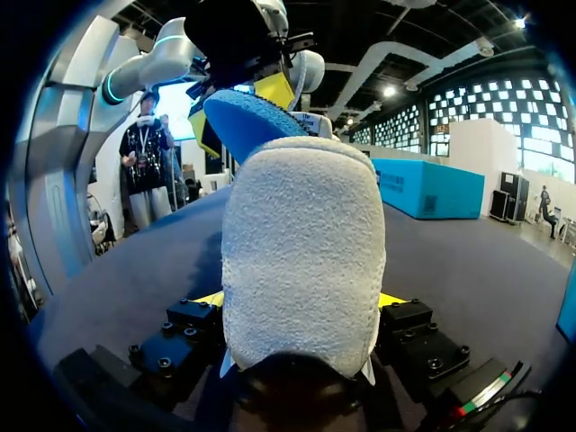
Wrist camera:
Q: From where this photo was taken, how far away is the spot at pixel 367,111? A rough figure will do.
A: 647cm
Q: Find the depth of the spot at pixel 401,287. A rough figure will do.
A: 17cm
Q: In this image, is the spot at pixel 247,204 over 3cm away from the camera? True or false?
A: true
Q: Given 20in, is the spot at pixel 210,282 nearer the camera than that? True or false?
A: true
